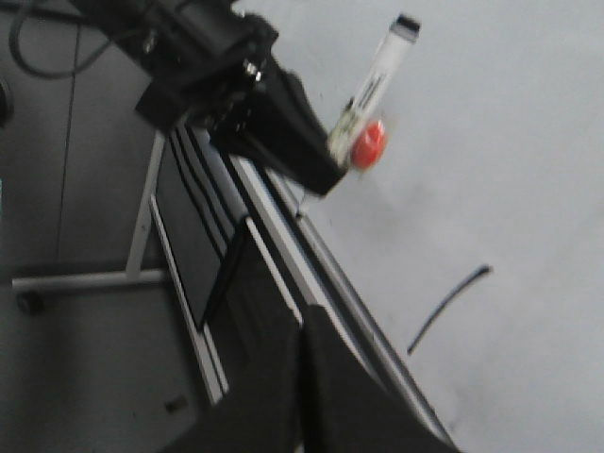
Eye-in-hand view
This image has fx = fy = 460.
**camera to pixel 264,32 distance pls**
0.258 metres

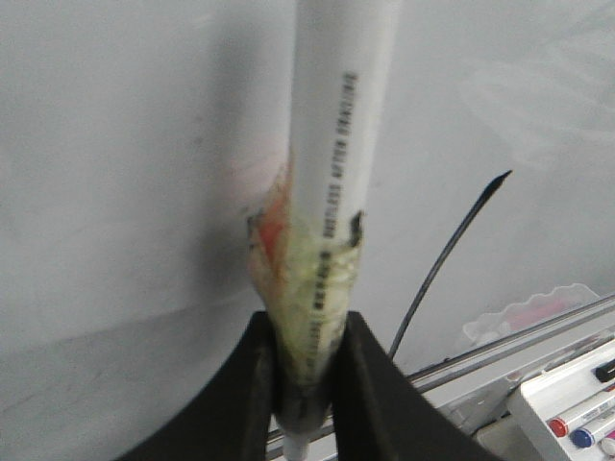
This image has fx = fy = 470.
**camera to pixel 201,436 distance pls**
0.066 metres

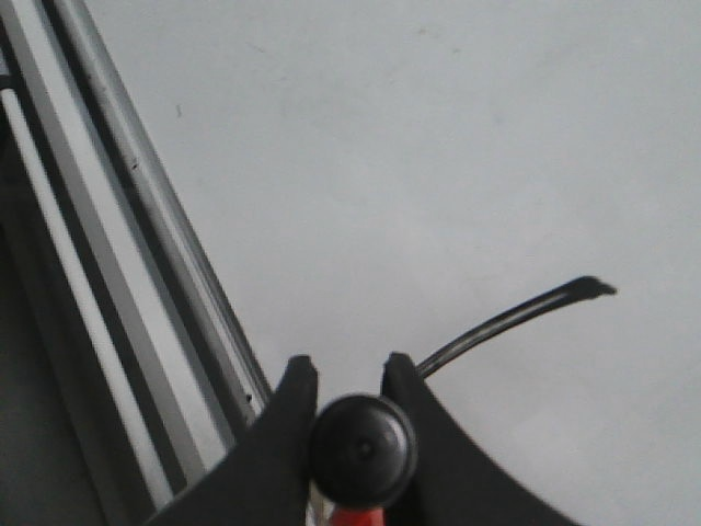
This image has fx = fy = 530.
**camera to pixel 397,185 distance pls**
0.250 metres

